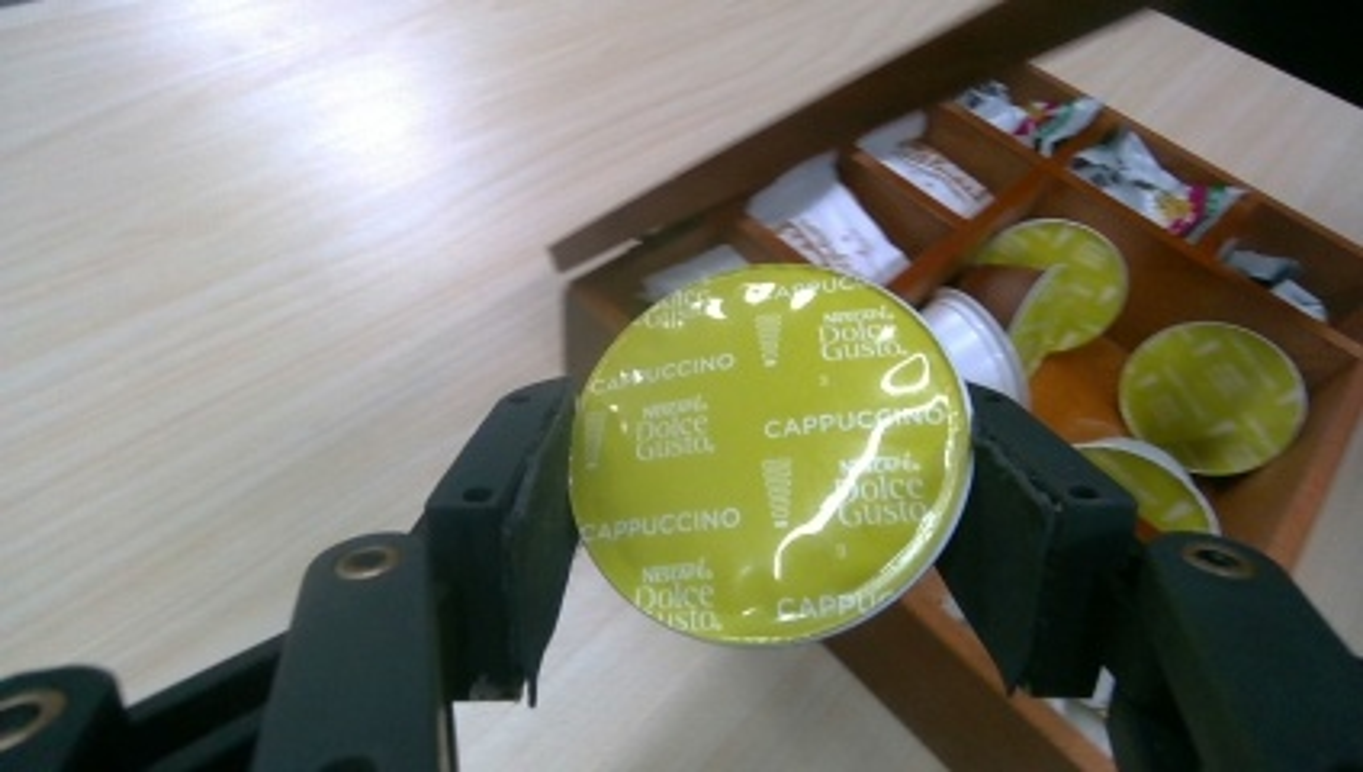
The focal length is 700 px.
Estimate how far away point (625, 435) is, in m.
0.087
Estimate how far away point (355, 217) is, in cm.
28.5
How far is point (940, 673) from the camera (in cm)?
17.1
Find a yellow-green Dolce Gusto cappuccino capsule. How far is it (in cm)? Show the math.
Location: (773, 426)
Edge pixels: (573, 453), (969, 453)
Size in pixels = 969 - 573 = 396 px
Physical size ≈ 4.7 cm
Depth = focal length * physical size / size in pixels = 700 * 4.7 / 396 = 8.3 cm
